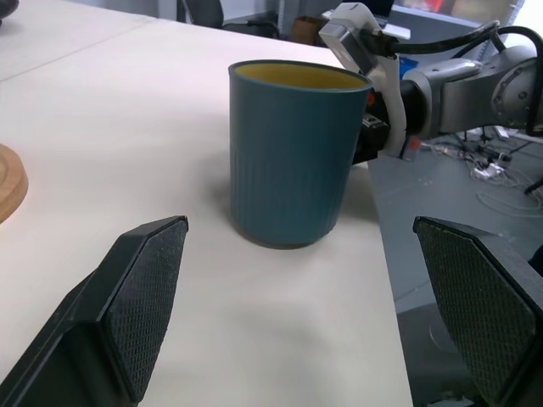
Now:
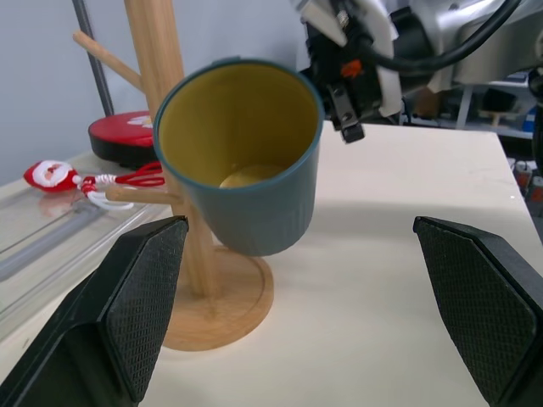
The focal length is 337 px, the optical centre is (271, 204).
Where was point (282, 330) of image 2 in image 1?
[31, 242]
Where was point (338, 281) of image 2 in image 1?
[131, 183]
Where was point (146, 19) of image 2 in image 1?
out of view
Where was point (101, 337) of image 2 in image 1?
on the gripper
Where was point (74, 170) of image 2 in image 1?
out of view
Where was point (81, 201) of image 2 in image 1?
out of view
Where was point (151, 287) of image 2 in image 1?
on the gripper
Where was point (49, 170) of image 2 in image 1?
out of view
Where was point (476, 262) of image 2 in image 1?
on the gripper
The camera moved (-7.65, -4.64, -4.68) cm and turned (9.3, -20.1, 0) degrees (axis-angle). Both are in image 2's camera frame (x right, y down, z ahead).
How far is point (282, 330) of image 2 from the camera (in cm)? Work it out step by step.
In image 1: (31, 242)
Lens distortion: small
Corrected for the turn = (31, 242) rotated by (-9.3, 20.1, 0) degrees = (174, 289)
Disparity in x = 174 - 282 = -108 px
Pixels from centre = 174 - 271 = -97 px
Depth = (focal length × move right - pixels from centre × move ahead) / disparity = (337 × (-7.65) - (-97) × (-4.68)) / (-108) = (-2578.05 - 453.96) / (-108) = -3032.01 / (-108) = 28.1 cm
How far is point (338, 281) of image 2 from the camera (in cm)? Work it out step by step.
In image 1: (131, 183)
Lens distortion: small
Corrected for the turn = (131, 183) rotated by (-9.3, 20.1, 0) degrees = (257, 238)
Disparity in x = 257 - 338 = -81 px
Pixels from centre = 257 - 271 = -14 px
Depth = (focal length × move right - pixels from centre × move ahead) / disparity = (337 × (-7.65) - (-14) × (-4.68)) / (-81) = (-2578.05 - 65.52) / (-81) = -2643.57 / (-81) = 32.6 cm
